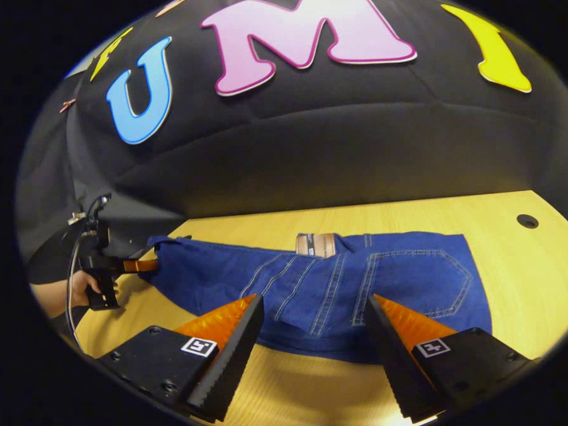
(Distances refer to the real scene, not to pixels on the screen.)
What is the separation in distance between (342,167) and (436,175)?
211 millimetres

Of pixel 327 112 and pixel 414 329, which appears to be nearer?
pixel 414 329

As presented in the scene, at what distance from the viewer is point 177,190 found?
60.0cm

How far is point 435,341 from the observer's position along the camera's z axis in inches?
2.15

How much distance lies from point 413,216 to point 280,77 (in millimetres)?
404

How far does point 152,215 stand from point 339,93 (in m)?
0.85

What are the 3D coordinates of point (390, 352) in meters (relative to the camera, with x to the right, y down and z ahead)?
(0.052, 0.081, 0.068)

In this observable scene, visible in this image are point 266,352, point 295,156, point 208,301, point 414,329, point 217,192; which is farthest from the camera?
point 217,192

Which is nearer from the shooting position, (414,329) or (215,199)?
(414,329)

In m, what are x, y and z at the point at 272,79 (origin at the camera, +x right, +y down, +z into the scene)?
(-0.030, -0.273, 0.291)

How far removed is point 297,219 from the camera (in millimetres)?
505

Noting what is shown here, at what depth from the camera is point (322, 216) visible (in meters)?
0.48

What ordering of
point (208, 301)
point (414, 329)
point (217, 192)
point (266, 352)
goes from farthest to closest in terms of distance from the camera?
point (217, 192) → point (208, 301) → point (266, 352) → point (414, 329)

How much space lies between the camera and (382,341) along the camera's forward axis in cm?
8.4

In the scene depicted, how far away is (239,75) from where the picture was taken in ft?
0.96

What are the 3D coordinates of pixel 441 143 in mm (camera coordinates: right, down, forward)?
(297, -155, 279)

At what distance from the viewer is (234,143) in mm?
420

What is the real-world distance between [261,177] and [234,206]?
160 millimetres

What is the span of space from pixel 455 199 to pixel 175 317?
64.5 centimetres

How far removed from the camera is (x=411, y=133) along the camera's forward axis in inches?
11.44

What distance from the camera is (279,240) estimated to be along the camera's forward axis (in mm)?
442

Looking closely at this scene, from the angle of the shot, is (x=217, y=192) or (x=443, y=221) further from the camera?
(x=217, y=192)

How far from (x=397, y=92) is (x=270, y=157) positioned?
301 mm
